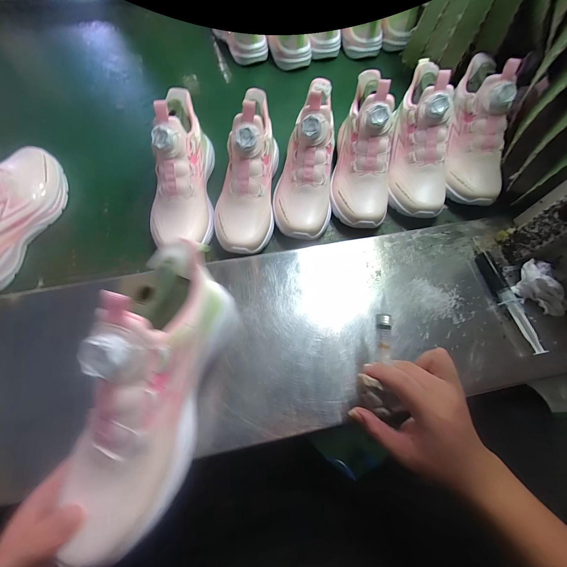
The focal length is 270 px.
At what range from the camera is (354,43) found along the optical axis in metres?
0.586

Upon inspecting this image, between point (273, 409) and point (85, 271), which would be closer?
point (273, 409)

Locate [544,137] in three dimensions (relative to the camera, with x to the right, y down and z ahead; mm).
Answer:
(343, -191, 351)

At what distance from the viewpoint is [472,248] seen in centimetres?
38.9

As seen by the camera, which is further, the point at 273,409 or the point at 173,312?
the point at 273,409

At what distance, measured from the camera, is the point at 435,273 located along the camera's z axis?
1.239 ft

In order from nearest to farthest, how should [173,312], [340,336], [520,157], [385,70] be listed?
[173,312] → [340,336] → [520,157] → [385,70]

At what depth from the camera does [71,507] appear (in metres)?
0.194

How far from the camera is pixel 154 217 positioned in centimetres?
41.0

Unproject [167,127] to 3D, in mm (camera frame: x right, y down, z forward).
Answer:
(-150, -203, 349)

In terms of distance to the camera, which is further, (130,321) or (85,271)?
(85,271)

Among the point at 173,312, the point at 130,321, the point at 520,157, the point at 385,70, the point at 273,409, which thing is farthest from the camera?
the point at 385,70

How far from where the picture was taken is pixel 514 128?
1.316 ft

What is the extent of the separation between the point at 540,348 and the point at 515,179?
242 mm

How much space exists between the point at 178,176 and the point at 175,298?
0.223 m

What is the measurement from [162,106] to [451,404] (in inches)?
18.47

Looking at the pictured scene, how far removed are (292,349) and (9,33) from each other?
0.969m

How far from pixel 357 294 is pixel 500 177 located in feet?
0.971

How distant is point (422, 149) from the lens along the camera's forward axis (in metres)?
0.408

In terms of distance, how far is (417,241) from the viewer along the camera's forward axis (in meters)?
0.399

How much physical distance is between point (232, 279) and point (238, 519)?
0.290m

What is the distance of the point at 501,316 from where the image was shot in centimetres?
35.6

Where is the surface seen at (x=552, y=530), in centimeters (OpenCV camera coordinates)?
(23.1, 21.2, 23.0)
